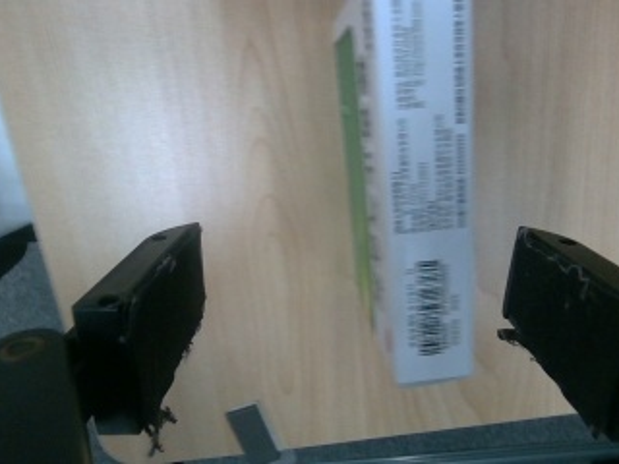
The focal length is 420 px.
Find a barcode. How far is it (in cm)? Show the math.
Position in the image: (428, 327)
Opposite edges: (412, 307), (443, 307)
Size in pixels = 443 − 412 = 31 px
True size ≈ 1.1 cm
Depth = focal length × true size ÷ size in pixels = 420 × 1.1 ÷ 31 = 14.9 cm
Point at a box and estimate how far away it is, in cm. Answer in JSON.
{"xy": [403, 47], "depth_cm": 12.1}
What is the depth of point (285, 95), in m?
0.212
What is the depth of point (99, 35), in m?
0.200
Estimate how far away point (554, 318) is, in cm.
8.4
